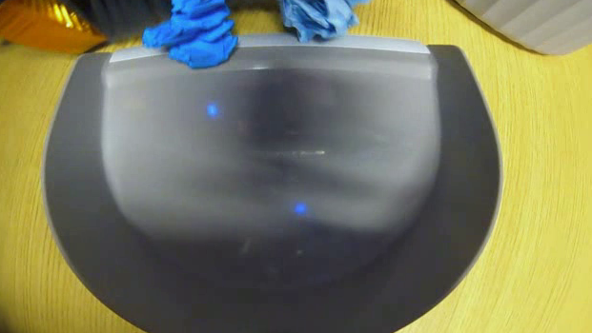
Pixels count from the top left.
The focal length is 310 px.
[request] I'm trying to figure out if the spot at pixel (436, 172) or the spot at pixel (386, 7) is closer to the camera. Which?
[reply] spot at pixel (436, 172)
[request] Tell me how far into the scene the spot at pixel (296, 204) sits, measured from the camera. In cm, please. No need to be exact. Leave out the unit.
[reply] 14
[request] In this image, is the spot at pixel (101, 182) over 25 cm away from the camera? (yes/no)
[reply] No
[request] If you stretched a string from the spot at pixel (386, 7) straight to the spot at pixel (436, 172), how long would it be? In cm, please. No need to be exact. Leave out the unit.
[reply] 12
